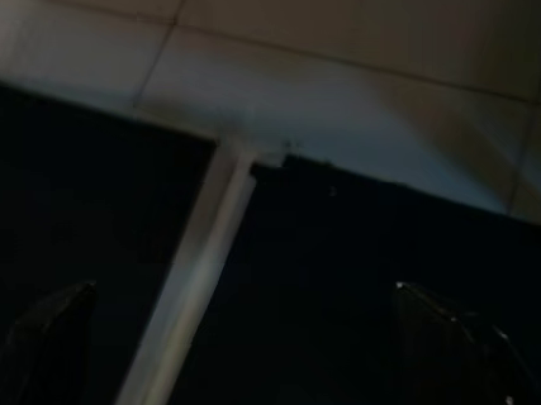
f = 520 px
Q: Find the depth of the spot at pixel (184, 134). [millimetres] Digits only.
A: 805
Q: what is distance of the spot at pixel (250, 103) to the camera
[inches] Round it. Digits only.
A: 32
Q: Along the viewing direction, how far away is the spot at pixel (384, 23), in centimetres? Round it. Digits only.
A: 86
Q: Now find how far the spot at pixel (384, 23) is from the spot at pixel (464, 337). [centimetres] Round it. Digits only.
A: 85
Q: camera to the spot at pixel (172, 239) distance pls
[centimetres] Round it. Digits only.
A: 74
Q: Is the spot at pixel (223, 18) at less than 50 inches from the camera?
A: yes
